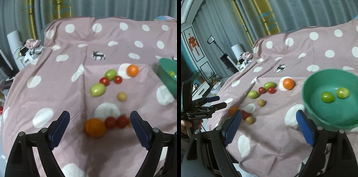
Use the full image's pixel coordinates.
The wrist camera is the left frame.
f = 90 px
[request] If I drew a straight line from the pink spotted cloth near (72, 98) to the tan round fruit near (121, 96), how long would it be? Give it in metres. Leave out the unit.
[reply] 0.136
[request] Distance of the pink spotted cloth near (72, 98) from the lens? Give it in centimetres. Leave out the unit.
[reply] 22.9
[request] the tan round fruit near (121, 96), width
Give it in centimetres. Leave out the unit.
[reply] 3.0
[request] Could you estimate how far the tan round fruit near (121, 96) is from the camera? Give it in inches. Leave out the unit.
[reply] 9.6
